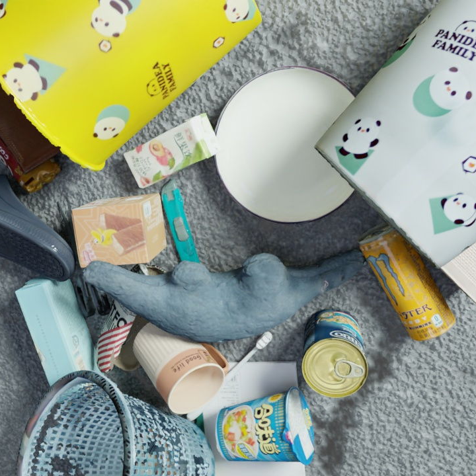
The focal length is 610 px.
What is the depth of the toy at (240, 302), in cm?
76.7
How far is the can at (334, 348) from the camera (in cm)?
76.0
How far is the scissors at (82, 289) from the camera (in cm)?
84.1
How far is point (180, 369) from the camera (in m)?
0.768
